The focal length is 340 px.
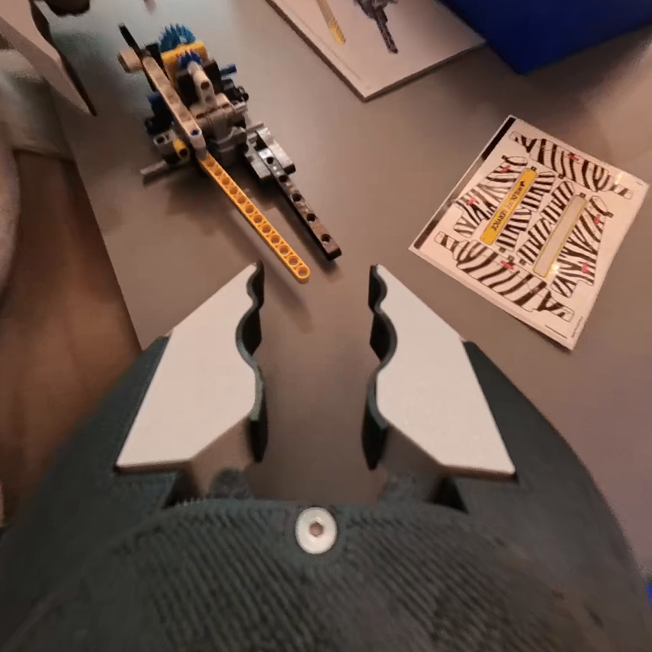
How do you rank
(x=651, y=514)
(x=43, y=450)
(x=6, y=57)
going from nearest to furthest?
1. (x=651, y=514)
2. (x=43, y=450)
3. (x=6, y=57)

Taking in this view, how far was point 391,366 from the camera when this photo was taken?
0.279ft

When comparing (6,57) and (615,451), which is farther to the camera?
(6,57)

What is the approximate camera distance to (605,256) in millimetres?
214

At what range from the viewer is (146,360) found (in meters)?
0.085

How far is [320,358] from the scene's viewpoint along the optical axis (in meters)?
0.186

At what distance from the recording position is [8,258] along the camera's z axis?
7.10 inches

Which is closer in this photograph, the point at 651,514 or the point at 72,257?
the point at 651,514

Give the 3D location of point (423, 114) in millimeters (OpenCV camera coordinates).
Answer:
(73, -159, 241)

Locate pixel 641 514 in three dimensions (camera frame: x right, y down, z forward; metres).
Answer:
(0.149, 0.088, 0.173)

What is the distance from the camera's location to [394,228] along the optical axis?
8.33 inches

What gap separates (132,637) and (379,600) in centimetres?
3.0

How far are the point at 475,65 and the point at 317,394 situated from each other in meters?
0.288

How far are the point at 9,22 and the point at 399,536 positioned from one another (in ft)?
0.820

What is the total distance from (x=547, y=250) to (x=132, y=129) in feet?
0.944

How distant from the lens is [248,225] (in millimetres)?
206

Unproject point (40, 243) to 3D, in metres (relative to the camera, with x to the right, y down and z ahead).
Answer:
(-0.174, -0.051, 0.199)

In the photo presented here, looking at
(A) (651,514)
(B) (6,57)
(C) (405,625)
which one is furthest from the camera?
(B) (6,57)

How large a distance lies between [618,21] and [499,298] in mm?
267

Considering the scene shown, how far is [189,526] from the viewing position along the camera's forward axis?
2.08 inches

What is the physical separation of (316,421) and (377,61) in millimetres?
270

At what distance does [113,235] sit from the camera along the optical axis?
198 millimetres

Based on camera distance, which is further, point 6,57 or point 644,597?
point 6,57
